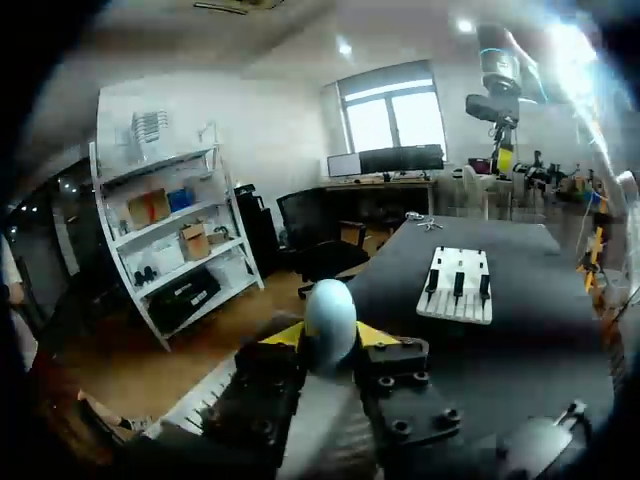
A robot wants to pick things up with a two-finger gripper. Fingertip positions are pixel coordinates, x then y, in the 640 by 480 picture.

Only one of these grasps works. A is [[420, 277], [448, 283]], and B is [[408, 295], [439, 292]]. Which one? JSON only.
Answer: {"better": "A", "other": "slips"}

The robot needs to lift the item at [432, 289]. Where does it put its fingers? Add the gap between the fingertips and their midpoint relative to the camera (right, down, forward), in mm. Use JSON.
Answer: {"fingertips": [[421, 280], [445, 286]], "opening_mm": 59, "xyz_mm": [227, 86, 417]}

